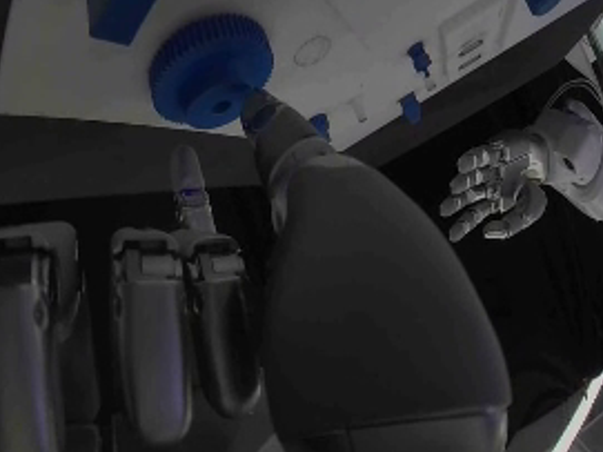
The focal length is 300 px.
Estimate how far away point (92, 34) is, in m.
0.07
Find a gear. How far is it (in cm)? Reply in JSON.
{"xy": [208, 67], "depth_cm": 12.1}
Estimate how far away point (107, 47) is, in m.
0.10
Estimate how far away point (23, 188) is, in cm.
16.8
